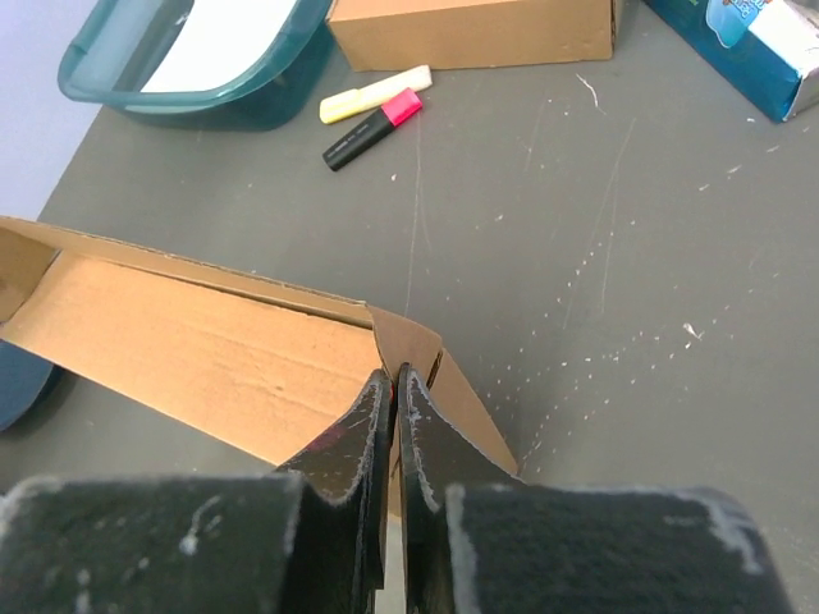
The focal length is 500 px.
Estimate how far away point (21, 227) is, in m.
0.26
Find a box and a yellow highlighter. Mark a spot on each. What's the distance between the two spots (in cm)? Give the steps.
Box: pixel (381, 35), depth ≈ 46.7 cm
Yellow highlighter: pixel (348, 102), depth ≈ 49.2 cm
Offset across the image ≈ 6.4 cm
Depth offset = 49.2 - 46.7 = 2.5 cm
Total distance = sqrt(offset across the image^2 + depth offset^2) = sqrt(6.4^2 + 2.5^2) = 6.9 cm
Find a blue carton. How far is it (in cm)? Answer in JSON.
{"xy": [760, 44], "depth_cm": 32.9}
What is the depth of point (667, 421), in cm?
30.5
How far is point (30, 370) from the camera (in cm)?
52.8
